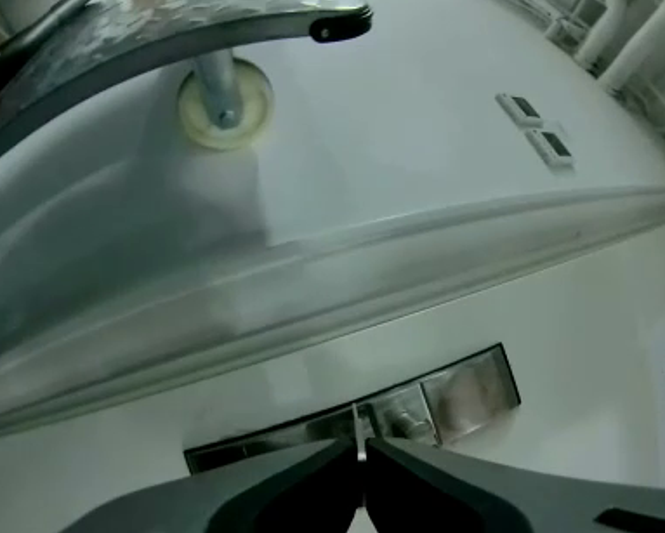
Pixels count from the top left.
Along the camera's viewing axis, the spot at pixel (542, 447) is 18 centimetres out.
The spot at pixel (565, 280) and the lock plate at (476, 391) sit about 20 centimetres from each other.
The estimated depth of the lock plate at (476, 391) from the camera is 20 centimetres.
Between the spot at pixel (162, 223) and the spot at pixel (240, 158), the nearer to the camera turns out to be the spot at pixel (162, 223).
The spot at pixel (405, 223) lies at roughly 29 centimetres from the camera.
